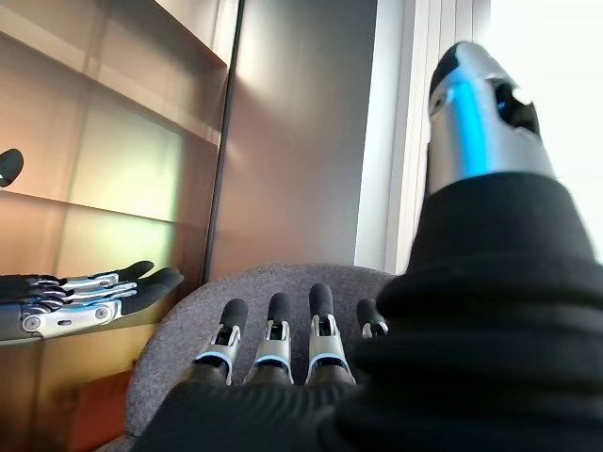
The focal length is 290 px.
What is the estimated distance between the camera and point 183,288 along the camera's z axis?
1.243m

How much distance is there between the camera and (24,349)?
0.814m

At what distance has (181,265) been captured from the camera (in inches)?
48.39

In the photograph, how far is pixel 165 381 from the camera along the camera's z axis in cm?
57.5

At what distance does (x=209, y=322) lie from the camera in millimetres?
681

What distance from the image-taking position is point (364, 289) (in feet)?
2.672

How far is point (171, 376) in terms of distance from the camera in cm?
58.7
